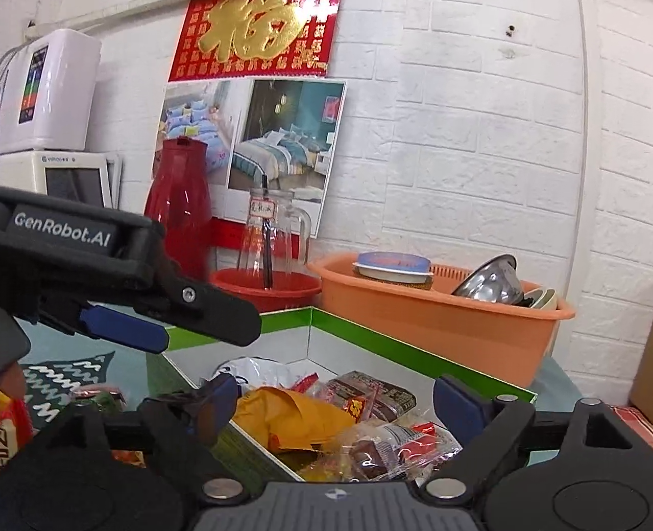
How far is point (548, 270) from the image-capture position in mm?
571

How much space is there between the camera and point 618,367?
21.43 inches

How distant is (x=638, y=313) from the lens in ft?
1.716

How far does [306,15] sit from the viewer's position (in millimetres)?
616

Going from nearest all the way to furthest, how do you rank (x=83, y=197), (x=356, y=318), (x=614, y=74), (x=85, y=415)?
(x=85, y=415), (x=356, y=318), (x=614, y=74), (x=83, y=197)

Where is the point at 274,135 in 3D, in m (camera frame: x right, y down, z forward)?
(-0.093, -0.233, 0.650)

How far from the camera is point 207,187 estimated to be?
2.138ft

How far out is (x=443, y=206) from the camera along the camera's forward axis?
2.005ft

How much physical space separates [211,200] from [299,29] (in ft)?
1.220

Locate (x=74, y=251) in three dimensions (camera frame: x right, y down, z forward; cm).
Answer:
(-7.2, -0.5, 9.1)

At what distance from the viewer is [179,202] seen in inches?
23.96

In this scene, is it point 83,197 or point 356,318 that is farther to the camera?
point 83,197

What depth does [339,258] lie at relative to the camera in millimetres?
552

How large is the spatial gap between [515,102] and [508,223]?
0.694 ft

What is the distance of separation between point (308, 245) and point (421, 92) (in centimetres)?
33.1

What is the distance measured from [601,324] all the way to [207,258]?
2.399 ft

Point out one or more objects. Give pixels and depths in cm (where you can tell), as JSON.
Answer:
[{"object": "orange packet", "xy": [295, 415], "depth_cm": 21.3}, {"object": "green-rimmed white box", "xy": [386, 341], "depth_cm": 36.9}, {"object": "dark wrapped snack", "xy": [371, 395]}]
